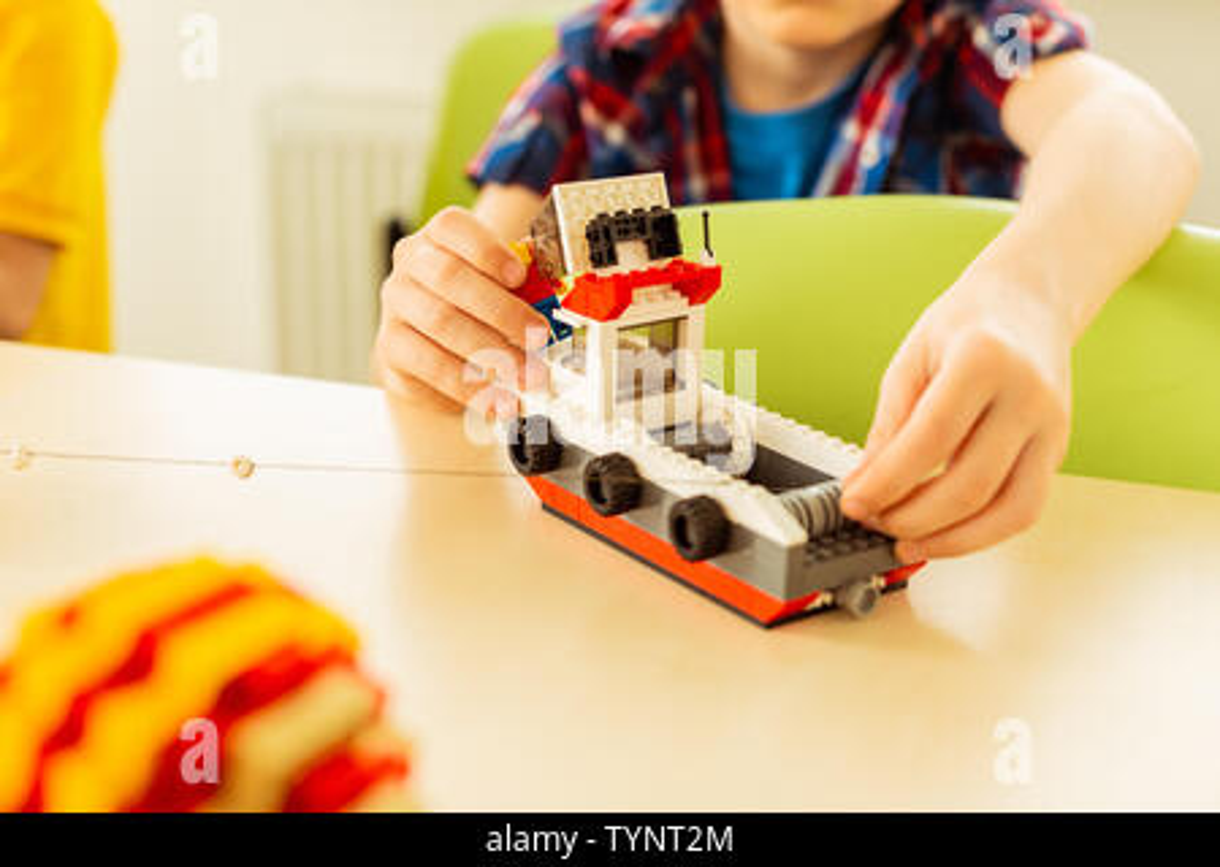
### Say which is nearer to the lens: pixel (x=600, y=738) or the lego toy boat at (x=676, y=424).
Pixel (x=600, y=738).

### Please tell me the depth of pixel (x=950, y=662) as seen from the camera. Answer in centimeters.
70.8 cm.

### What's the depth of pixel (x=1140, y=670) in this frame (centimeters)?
70.8 cm.

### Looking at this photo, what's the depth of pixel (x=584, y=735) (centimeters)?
65.4 cm.

